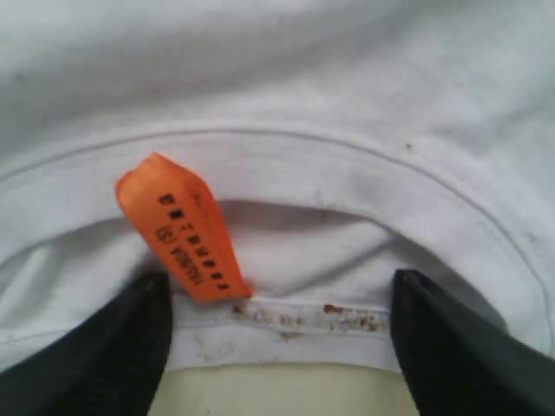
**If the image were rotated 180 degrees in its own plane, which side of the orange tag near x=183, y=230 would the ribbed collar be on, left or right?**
left

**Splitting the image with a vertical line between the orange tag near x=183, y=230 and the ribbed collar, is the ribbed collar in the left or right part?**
right

